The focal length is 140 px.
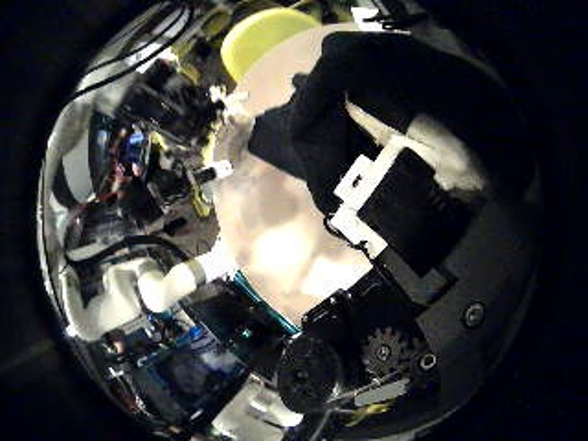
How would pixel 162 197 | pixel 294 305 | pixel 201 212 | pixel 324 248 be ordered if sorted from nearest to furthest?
pixel 162 197, pixel 324 248, pixel 294 305, pixel 201 212

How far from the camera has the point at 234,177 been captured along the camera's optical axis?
34.2 centimetres

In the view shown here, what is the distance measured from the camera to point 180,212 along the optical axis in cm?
113.1

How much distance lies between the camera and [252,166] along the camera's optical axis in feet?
1.022

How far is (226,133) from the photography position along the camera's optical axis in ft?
1.096

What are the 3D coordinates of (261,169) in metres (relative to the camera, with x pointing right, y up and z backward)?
(-0.062, 0.107, -0.302)

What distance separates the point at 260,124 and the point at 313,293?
1.312ft

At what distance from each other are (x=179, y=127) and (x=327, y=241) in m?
0.307

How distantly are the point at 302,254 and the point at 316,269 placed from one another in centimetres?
4.4

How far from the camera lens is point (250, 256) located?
35.6 cm

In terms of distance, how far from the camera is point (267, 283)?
0.347 meters

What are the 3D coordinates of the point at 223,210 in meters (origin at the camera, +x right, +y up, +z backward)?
(-0.191, 0.019, -0.378)

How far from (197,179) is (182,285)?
1.044ft

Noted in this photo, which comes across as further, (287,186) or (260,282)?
(260,282)

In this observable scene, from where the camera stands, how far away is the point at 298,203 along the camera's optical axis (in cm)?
27.7

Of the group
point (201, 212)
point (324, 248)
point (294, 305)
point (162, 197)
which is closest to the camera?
point (162, 197)

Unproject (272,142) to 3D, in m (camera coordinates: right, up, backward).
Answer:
(-0.033, 0.152, -0.260)

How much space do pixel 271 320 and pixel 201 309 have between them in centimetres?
26.3

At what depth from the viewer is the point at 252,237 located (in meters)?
0.343

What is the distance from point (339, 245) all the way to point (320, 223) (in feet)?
0.181

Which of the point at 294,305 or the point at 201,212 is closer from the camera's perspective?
the point at 294,305

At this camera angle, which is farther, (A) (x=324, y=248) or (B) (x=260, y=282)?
(B) (x=260, y=282)

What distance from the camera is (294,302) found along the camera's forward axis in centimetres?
31.8
